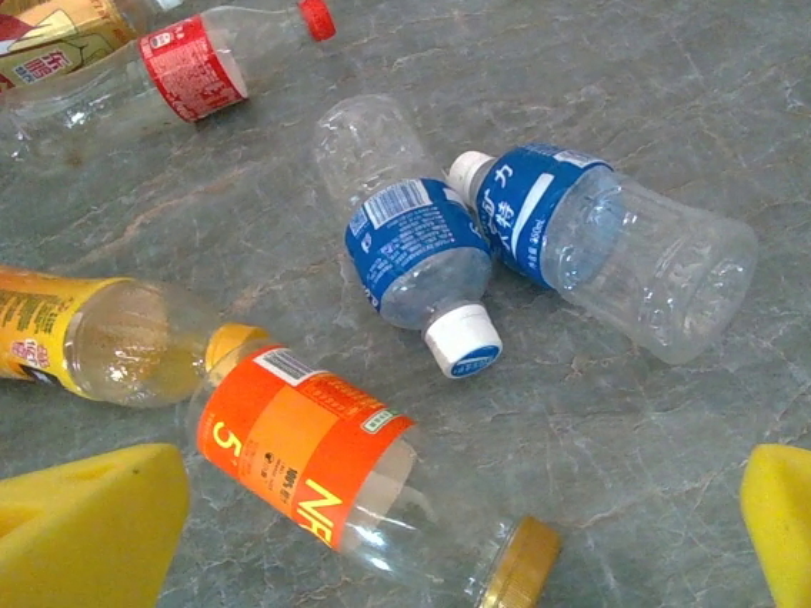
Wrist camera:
From the camera's view, a person staring at the red-and-white label @ column 189, row 73 hears 'look at the gold cap @ column 519, row 580'. Which way do they turn, left or right?
A. right
B. left
A.
Does the right half of the photo contain more or less of the red-and-white label @ column 189, row 73 than the left half?
A. more
B. less
B.
Suppose you tipped the photo onto its side so its top edge faced right. Which of the red-and-white label @ column 189, row 73 or the gold cap @ column 519, row 580 would sit nearer the right edge?
A. the gold cap
B. the red-and-white label
B.
From the camera's view, is the claim 'the gold cap @ column 519, row 580 is not left of the orange label @ column 300, row 436' mistaken?
A. yes
B. no
B.
If this picture were rotated 90 degrees counterclockwise, which of the orange label @ column 300, row 436 or the red-and-white label @ column 189, row 73 would be further left?
A. the orange label
B. the red-and-white label
B.
Which would a lidar pulse from the camera bounce back from later: the gold cap @ column 519, row 580 or the red-and-white label @ column 189, row 73?
A. the red-and-white label
B. the gold cap
A.
